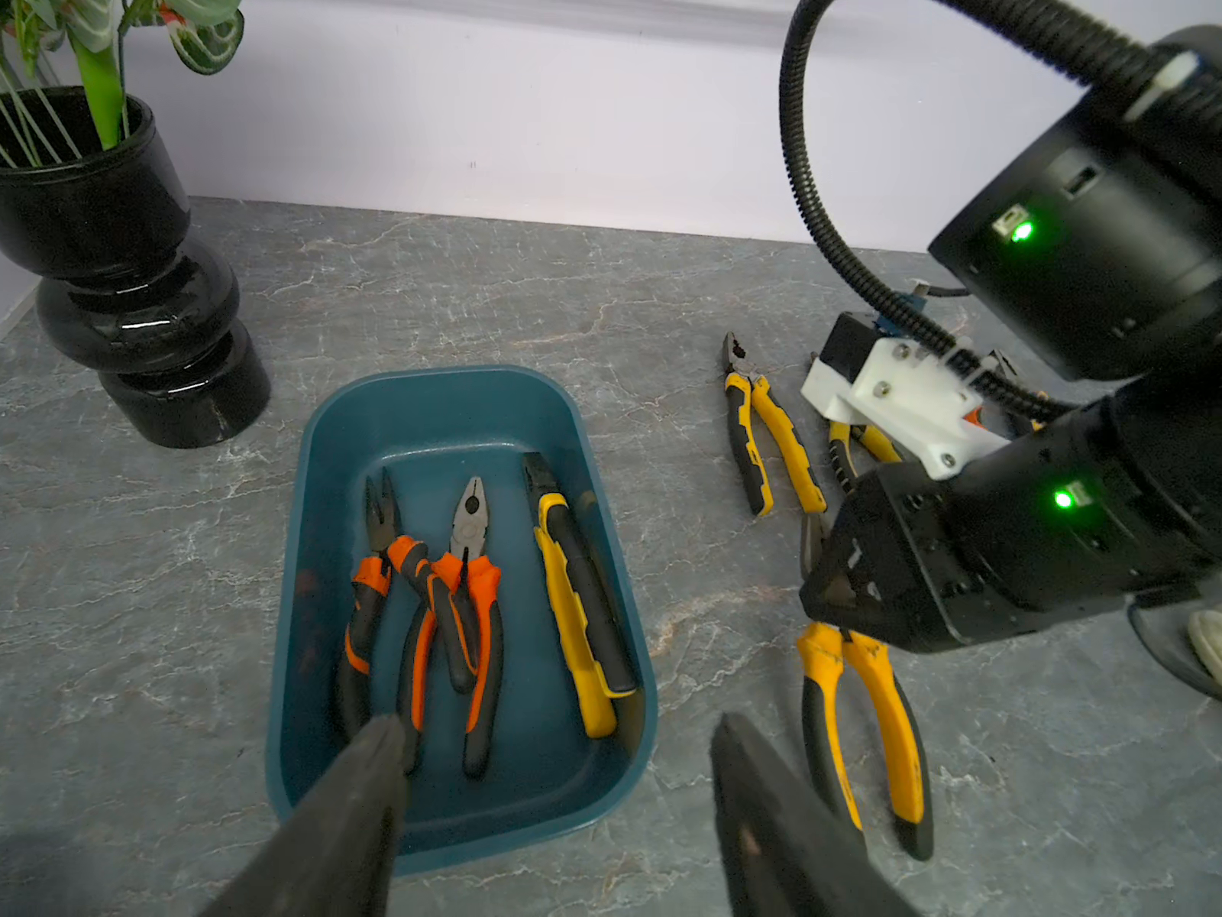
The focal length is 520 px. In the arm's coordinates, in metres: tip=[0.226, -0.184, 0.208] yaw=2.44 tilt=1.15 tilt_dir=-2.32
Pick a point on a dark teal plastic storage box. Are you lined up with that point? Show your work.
Dark teal plastic storage box: at (446, 425)
Spot straight below the gripper: (506, 823)
Gap right in the image ≈ -0.051 m
Gap up in the image ≈ 0.223 m
Image right, in the arm's axes = (cos(yaw), sin(yaw)) = (cos(2.44), sin(2.44)) = (-0.764, 0.645)
Image up, in the arm's axes = (-sin(yaw), cos(yaw)) = (-0.645, -0.764)
Move = gap right × image right + gap up × image up = -0.051 × (-0.764, 0.645) + 0.223 × (-0.645, -0.764) = (-0.105, -0.203) m
New position = tip + move = (0.226, -0.184) + (-0.105, -0.203) = (0.121, -0.387) m
Distance to move = √((-0.105)² + (-0.203)²) = 0.229 m
Lined up (within 0.02 m)? 0.229 ≥ 0.02, so no
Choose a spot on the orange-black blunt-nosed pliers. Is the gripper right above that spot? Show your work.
Orange-black blunt-nosed pliers: at (467, 571)
Spot straight below the gripper: (506, 823)
Gap right in the image ≈ -0.027 m
Gap up in the image ≈ 0.125 m
Image right, in the arm's axes = (cos(yaw), sin(yaw)) = (cos(2.44), sin(2.44)) = (-0.764, 0.645)
Image up, in the arm's axes = (-sin(yaw), cos(yaw)) = (-0.645, -0.764)
Move = gap right × image right + gap up × image up = -0.027 × (-0.764, 0.645) + 0.125 × (-0.645, -0.764) = (-0.060, -0.113) m
New position = tip + move = (0.226, -0.184) + (-0.060, -0.113) = (0.166, -0.297) m
Distance to move = √((-0.060)² + (-0.113)²) = 0.128 m
Lined up (within 0.02 m)? 0.128 ≥ 0.02, so no
